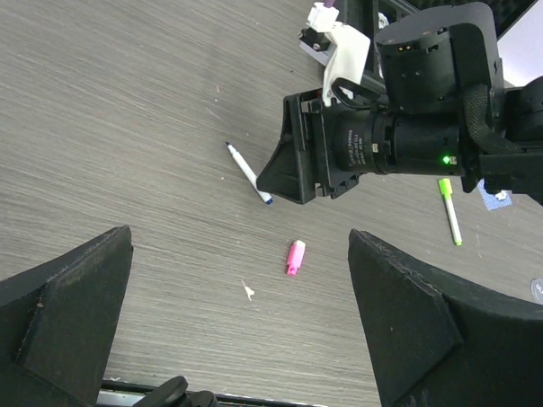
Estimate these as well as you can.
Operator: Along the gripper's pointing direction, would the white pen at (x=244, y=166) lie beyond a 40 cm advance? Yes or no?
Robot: No
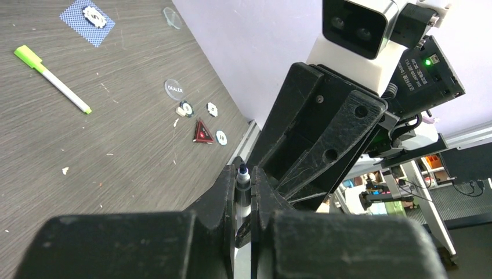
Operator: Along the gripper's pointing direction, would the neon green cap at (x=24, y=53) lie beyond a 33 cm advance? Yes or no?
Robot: No
